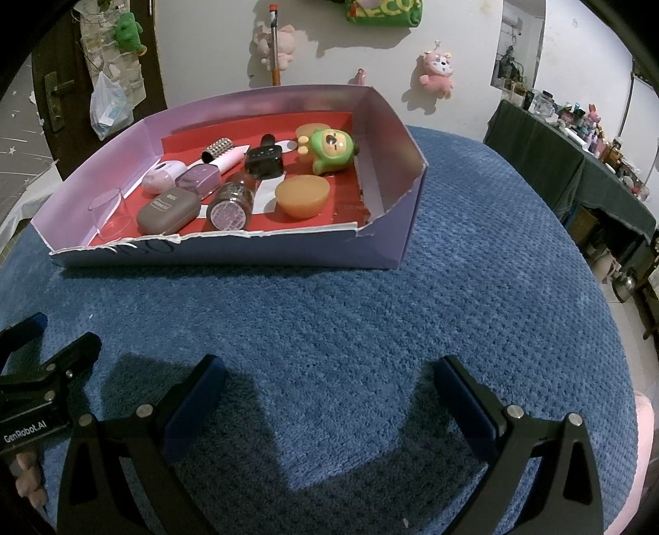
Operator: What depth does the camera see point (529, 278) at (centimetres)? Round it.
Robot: 14
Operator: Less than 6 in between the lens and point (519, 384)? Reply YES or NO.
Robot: YES
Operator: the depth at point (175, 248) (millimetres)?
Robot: 118
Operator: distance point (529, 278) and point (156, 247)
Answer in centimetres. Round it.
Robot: 24
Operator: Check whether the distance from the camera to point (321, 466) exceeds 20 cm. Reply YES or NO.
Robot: NO
